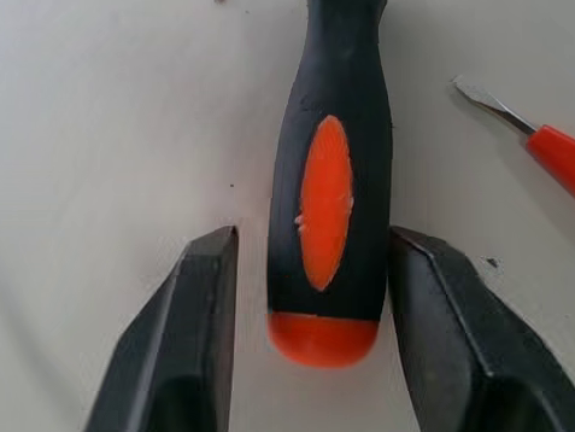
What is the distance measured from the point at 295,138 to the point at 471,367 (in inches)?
2.07

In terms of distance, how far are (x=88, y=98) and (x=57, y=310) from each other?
0.174 ft

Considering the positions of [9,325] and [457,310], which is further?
[9,325]

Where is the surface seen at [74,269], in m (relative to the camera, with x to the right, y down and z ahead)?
(-0.049, 0.012, 0.109)

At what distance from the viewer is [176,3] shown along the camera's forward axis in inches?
4.75

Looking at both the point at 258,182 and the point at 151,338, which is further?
the point at 258,182

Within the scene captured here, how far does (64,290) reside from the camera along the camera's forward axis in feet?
0.353

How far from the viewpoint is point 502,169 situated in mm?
106

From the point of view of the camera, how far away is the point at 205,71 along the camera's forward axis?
11.6 centimetres

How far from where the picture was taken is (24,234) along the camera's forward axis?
4.43 inches

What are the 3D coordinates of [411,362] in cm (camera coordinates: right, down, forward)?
(2.3, 2.7, 8.8)

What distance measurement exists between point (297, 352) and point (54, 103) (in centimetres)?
8.8

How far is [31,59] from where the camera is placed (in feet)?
0.407

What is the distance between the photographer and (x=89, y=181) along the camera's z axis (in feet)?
0.373

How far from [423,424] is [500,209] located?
49mm

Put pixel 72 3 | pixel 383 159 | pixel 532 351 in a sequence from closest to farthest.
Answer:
pixel 532 351, pixel 383 159, pixel 72 3

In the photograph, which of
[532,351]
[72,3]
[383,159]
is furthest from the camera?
[72,3]

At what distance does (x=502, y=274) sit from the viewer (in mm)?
100

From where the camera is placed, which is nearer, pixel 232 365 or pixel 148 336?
pixel 148 336

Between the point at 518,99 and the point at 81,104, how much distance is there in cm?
10.5

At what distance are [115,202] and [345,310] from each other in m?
0.061

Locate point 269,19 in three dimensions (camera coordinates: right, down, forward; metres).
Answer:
(-0.004, -0.048, 0.115)

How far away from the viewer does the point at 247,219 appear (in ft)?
0.344
